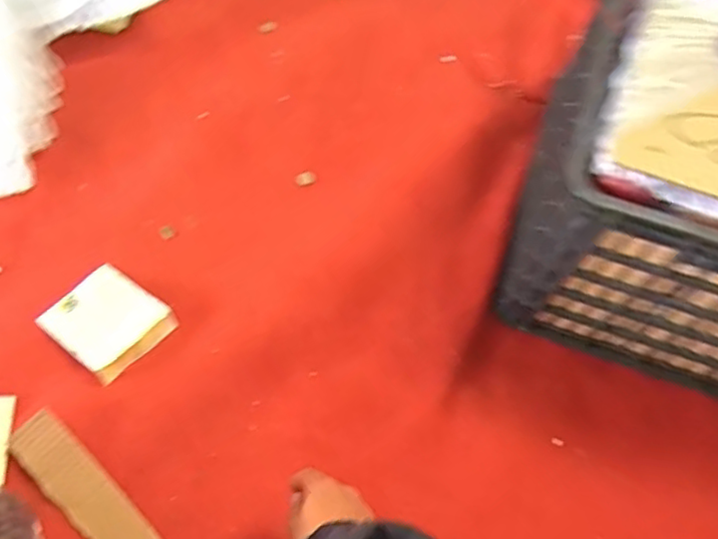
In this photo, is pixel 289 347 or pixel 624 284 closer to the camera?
pixel 624 284

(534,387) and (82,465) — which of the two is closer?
(82,465)

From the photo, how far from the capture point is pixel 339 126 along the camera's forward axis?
102.9 cm

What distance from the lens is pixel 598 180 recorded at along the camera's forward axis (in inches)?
26.04

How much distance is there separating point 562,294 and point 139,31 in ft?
2.506

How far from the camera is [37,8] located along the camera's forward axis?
0.970 metres

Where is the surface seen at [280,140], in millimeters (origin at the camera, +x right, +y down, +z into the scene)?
(-123, -200, 1009)

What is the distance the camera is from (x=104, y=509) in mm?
710

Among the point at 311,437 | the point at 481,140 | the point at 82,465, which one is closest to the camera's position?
the point at 82,465

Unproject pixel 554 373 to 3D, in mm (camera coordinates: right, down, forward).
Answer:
(244, 133, 868)

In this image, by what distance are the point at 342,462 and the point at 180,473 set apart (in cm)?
19.4

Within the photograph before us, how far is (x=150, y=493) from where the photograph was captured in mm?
741

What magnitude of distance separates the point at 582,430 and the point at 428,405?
7.31 inches

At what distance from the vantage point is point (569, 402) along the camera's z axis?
851mm

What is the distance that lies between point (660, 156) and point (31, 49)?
2.968 feet

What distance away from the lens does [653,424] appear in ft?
2.787

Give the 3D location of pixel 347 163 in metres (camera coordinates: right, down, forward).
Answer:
(-0.020, -0.161, 1.000)

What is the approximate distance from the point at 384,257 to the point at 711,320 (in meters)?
0.387

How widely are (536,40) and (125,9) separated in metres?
0.679

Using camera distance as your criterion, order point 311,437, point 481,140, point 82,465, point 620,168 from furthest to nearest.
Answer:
1. point 481,140
2. point 311,437
3. point 82,465
4. point 620,168

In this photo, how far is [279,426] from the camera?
0.800m

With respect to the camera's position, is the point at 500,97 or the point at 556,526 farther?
the point at 500,97

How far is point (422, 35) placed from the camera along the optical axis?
113.6cm
